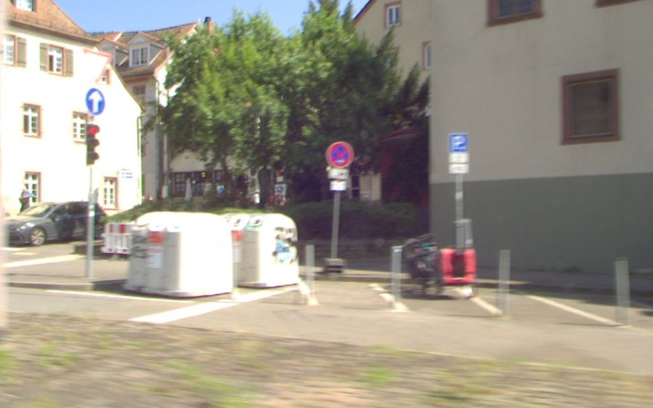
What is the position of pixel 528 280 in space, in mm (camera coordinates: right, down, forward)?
(4778, 1734, 15570)

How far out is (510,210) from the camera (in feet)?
58.6

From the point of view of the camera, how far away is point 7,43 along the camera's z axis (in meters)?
5.37

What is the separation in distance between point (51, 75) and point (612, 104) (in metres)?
25.9

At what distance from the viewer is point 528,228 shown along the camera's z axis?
17584 mm

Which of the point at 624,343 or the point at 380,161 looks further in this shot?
the point at 380,161

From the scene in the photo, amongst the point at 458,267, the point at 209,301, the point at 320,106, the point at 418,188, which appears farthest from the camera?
the point at 418,188

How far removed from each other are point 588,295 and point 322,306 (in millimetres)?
5929

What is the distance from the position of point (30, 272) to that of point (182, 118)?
9234 millimetres

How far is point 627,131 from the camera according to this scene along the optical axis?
645 inches

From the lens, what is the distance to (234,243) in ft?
39.5

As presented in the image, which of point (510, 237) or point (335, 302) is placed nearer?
point (335, 302)

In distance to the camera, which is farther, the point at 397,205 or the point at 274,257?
the point at 397,205

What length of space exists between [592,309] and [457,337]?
14.1 ft

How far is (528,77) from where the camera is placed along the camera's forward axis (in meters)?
17.8

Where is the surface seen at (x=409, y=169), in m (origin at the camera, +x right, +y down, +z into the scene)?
(2.75, -1.09, 21.70)

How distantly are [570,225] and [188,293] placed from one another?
33.6 feet

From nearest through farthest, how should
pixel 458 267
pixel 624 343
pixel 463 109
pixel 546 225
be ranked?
pixel 624 343 → pixel 458 267 → pixel 546 225 → pixel 463 109

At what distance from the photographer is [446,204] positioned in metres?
18.9

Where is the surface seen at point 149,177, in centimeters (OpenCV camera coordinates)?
(-1176, -173, 4335)

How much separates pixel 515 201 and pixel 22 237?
15.8 m

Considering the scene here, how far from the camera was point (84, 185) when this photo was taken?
33129mm

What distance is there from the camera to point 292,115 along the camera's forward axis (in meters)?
20.9
